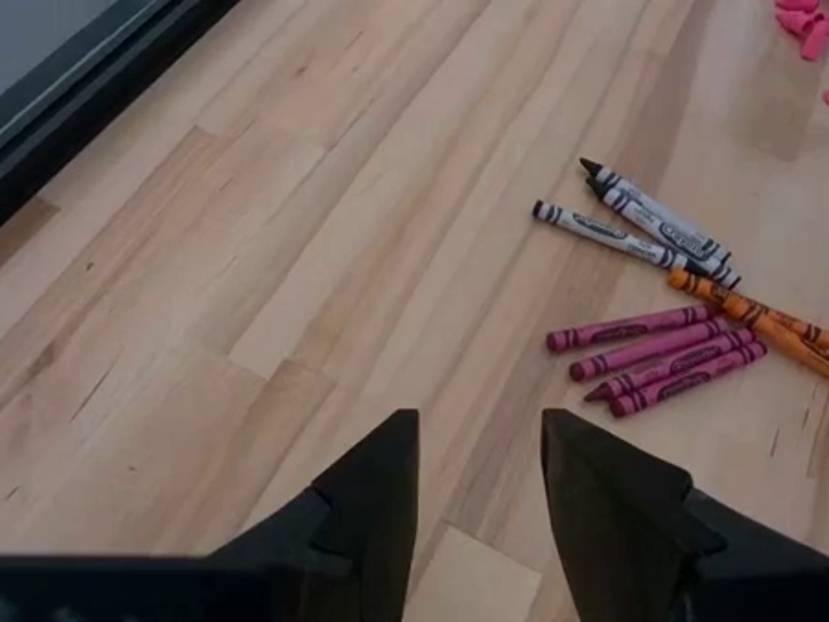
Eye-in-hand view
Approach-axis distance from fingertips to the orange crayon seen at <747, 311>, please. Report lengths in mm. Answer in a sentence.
Looking down the gripper's axis, the fingertips are behind the orange crayon seen at <747, 311> by 172 millimeters.
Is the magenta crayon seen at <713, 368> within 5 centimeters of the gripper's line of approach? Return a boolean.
false
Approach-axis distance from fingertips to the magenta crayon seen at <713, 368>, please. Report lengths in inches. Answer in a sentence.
Measured along the approach axis, the fingertips are short of the magenta crayon seen at <713, 368> by 6.1 inches.
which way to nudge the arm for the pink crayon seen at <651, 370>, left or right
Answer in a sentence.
The side of the gripper that the pink crayon seen at <651, 370> is on is the right.
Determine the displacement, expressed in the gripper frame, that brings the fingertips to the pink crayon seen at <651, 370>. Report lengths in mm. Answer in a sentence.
The TCP reaches the pink crayon seen at <651, 370> after a tool-frame translation of 85 millimeters to the right, 50 millimeters down and 150 millimeters forward.
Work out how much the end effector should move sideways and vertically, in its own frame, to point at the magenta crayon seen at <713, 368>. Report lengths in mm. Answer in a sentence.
The sideways and vertical offset from the gripper's axis to the magenta crayon seen at <713, 368> is 115 millimeters to the right and 51 millimeters down.
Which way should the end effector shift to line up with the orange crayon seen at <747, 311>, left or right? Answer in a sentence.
Relative to my fingers, the orange crayon seen at <747, 311> is on my right.
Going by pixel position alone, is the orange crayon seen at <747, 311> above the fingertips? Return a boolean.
True.
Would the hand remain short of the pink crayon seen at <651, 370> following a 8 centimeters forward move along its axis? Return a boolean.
true
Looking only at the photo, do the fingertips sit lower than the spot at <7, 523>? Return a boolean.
False.
